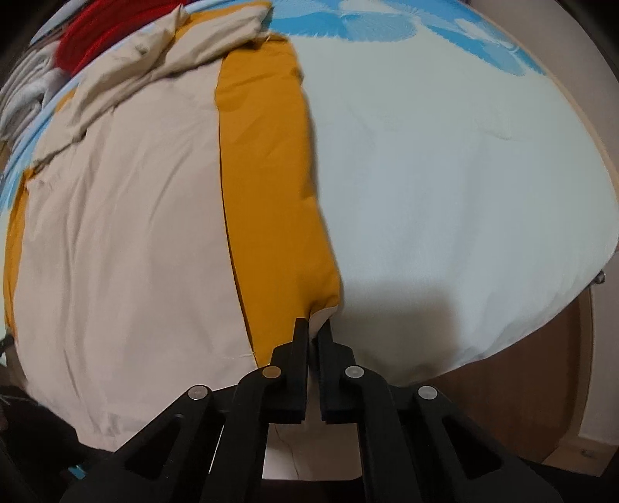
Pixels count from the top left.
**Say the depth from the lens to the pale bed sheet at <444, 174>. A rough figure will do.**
About 6in

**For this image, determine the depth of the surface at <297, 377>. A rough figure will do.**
About 3in

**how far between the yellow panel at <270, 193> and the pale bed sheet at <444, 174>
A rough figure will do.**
About 5in

